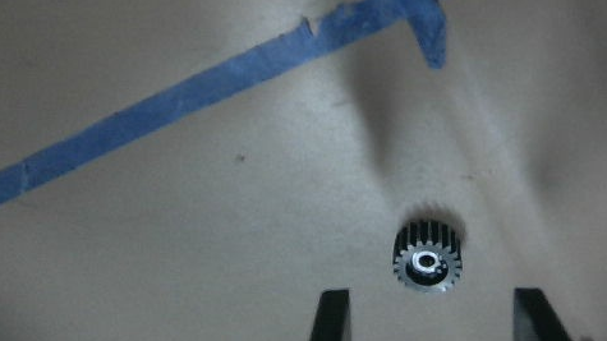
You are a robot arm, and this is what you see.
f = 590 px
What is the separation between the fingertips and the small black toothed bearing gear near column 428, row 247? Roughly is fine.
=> 0.03 metres
